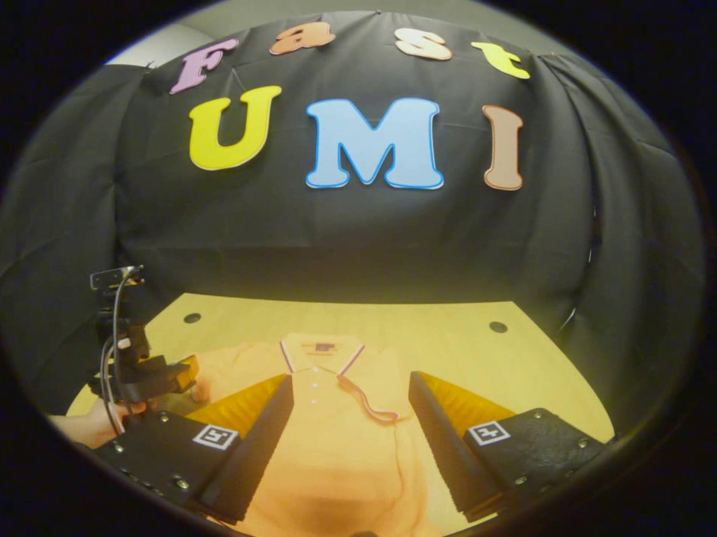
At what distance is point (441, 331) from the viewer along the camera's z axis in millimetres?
527

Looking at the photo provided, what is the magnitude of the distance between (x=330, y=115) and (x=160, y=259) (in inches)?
29.61

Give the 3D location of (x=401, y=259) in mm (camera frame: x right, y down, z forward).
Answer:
(115, -28, 629)

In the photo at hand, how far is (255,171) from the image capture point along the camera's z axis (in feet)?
1.80

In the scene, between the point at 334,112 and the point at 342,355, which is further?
the point at 334,112

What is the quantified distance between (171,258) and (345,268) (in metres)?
0.59

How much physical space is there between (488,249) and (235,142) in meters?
0.80

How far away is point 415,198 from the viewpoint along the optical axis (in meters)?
0.57

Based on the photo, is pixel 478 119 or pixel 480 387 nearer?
pixel 480 387

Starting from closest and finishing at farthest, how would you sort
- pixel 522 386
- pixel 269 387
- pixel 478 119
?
pixel 269 387, pixel 522 386, pixel 478 119

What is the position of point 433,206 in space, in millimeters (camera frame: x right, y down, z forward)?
(195, -184, 580)

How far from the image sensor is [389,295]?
0.67m

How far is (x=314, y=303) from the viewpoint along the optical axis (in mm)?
646

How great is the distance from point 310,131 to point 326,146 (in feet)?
0.23

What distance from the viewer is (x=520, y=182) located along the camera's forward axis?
534 millimetres

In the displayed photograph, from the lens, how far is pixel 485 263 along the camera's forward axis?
0.63m

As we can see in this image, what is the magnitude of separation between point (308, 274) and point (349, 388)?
376 mm

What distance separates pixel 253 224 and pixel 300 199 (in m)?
0.15

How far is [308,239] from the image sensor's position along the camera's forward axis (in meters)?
0.61

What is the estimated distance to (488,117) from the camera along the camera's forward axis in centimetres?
46.9

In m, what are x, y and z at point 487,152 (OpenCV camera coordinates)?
(0.357, -0.364, 0.513)

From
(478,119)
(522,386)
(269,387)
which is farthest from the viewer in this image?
(478,119)
